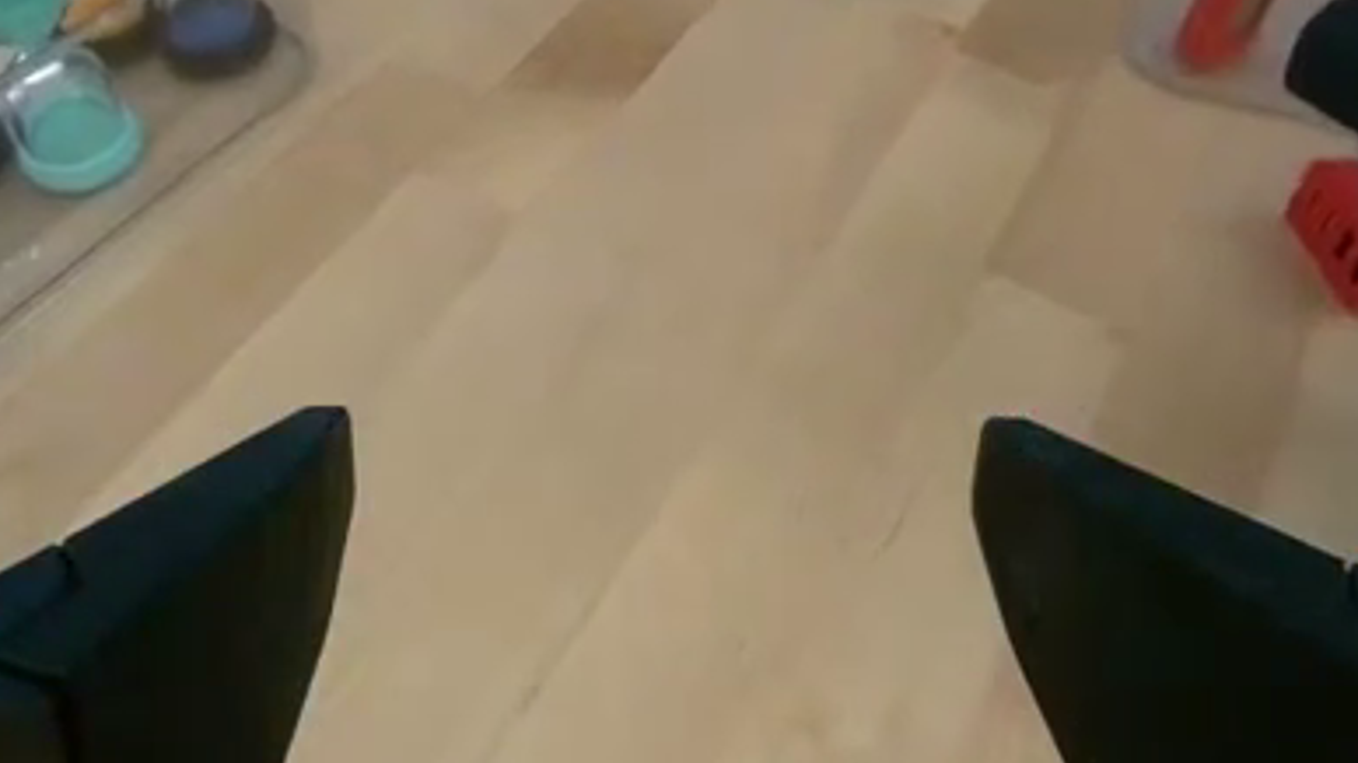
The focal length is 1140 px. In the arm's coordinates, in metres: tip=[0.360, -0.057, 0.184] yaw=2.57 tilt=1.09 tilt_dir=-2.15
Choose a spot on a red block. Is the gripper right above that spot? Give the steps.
Red block: pixel (1345, 225)
Going straight down, the gripper lands: below the image
Error right in the image: about 0.238 m
Error up in the image: about 0.186 m
Image right, in the arm's axes = (cos(yaw), sin(yaw)) = (cos(2.57), sin(2.57)) = (-0.841, 0.541)
Image up, in the arm's axes = (-sin(yaw), cos(yaw)) = (-0.541, -0.841)
Move = error right * image right + error up * image up = 0.238 * (-0.841, 0.541) + 0.186 * (-0.541, -0.841) = (-0.301, -0.028) m
New position = tip + move = (0.360, -0.057) + (-0.301, -0.028) = (0.059, -0.085) m
Distance to move = sqrt((-0.301)^2 + (-0.028)^2) = 0.302 m
Lined up (within 0.02 m)? 0.302 >= 0.02, so no
